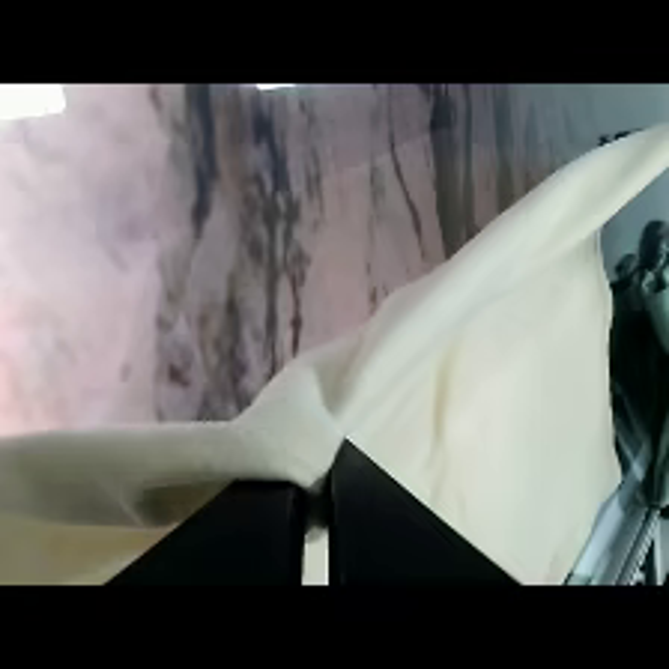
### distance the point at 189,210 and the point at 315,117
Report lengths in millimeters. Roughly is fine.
96

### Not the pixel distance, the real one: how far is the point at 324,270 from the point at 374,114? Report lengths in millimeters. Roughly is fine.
97

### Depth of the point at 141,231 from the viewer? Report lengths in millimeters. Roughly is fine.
276

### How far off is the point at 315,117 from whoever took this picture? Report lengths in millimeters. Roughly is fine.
350

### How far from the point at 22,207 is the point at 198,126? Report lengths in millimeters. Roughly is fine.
85

